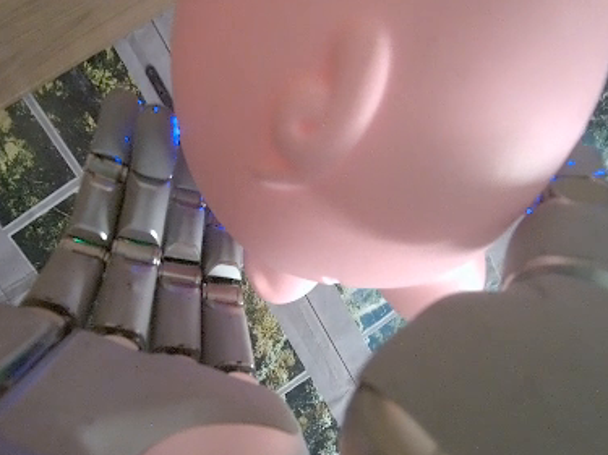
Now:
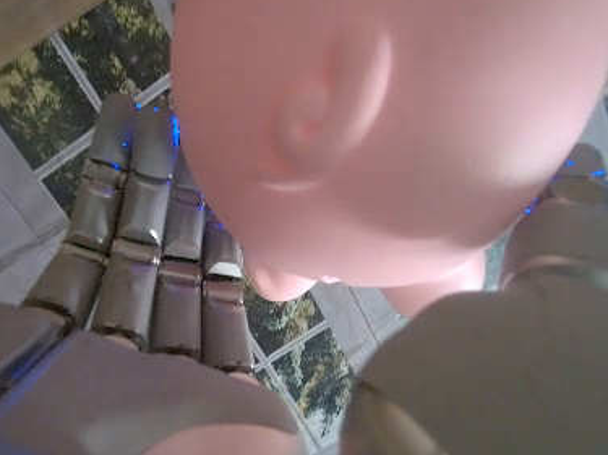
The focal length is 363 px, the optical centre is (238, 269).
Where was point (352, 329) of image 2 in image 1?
[333, 378]
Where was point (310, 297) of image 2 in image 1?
[289, 345]
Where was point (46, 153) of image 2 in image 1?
[17, 209]
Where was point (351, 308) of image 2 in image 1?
[330, 356]
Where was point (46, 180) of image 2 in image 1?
[16, 236]
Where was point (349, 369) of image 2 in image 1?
[332, 418]
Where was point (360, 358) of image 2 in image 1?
[343, 408]
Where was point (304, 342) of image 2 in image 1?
[285, 393]
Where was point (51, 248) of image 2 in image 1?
hidden
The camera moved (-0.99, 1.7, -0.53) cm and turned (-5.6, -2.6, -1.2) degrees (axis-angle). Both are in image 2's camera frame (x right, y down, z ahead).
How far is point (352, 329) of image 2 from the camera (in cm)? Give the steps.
Match in image 1: (333, 378)
Lens distortion: small, but non-square pixels can throw off triangulation
Depth by eye: about 58.4 cm
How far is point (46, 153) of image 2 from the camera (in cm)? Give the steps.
Match in image 1: (17, 209)
Lens distortion: small, but non-square pixels can throw off triangulation
Depth by eye: about 45.7 cm
